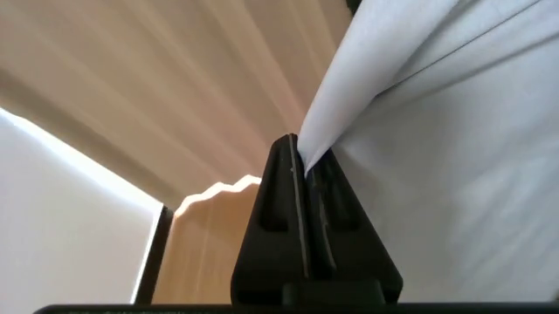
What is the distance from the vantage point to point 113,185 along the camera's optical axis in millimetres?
1344

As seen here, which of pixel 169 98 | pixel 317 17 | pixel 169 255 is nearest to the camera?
pixel 317 17

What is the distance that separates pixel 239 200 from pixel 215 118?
571 millimetres

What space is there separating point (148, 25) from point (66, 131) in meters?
0.673

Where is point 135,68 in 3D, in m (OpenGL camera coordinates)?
(-0.427, 0.267, -0.854)

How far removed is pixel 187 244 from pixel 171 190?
1.008ft

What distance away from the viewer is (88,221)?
1247 mm

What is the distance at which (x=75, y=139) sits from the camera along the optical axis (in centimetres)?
115.9

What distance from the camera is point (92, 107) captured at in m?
1.004

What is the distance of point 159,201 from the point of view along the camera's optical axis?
153.7 cm

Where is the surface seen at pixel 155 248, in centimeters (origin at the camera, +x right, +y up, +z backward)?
(-63.8, -47.7, -147.6)

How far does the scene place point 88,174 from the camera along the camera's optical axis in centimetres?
126.4

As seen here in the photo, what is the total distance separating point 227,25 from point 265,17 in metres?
0.104

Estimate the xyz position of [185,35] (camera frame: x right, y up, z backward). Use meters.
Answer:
(-0.246, 0.327, -0.761)

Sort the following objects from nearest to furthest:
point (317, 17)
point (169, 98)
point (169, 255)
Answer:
point (317, 17), point (169, 98), point (169, 255)

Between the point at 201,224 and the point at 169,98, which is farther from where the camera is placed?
the point at 201,224

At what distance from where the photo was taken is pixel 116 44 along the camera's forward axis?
31.22 inches

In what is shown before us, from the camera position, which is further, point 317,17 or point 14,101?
point 14,101

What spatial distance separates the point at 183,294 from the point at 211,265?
0.637 feet

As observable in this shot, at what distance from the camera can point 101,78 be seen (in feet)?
2.936

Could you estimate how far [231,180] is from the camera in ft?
4.385

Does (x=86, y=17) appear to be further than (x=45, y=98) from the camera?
No

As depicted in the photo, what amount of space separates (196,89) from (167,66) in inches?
4.31
